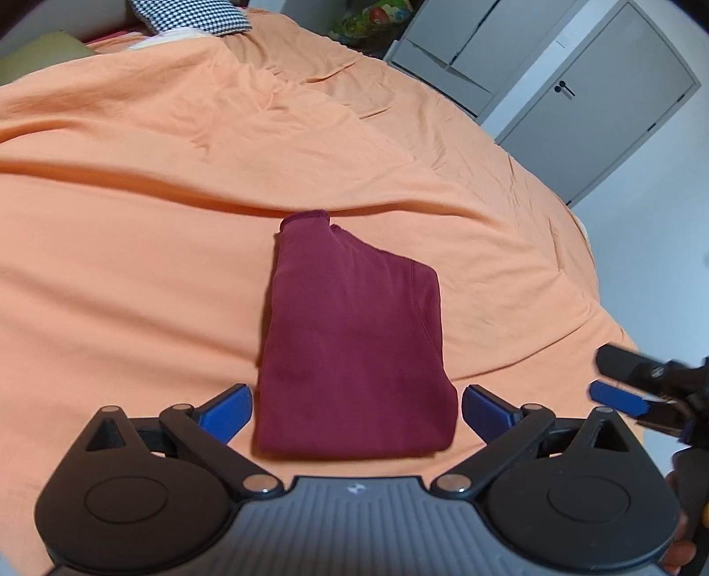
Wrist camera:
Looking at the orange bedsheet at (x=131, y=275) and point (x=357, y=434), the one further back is point (x=357, y=434).
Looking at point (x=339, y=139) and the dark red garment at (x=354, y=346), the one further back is point (x=339, y=139).
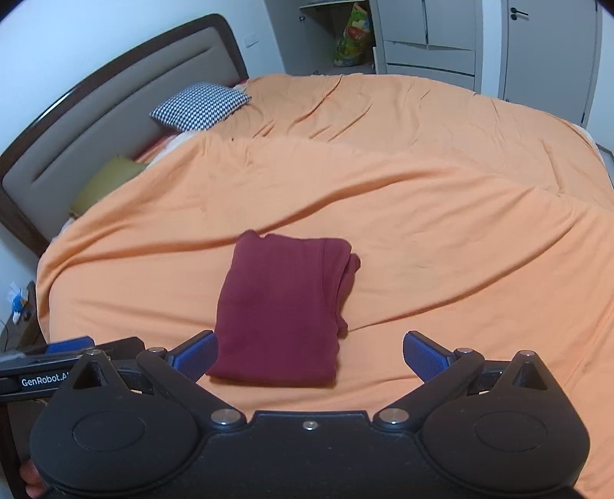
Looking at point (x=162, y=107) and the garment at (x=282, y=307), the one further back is point (x=162, y=107).
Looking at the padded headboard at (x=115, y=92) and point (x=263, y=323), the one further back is the padded headboard at (x=115, y=92).
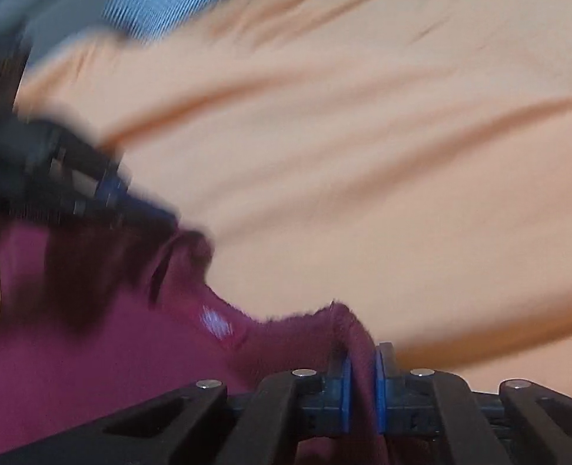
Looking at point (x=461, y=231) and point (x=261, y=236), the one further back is point (x=261, y=236).
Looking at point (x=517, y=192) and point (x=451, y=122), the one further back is point (x=451, y=122).
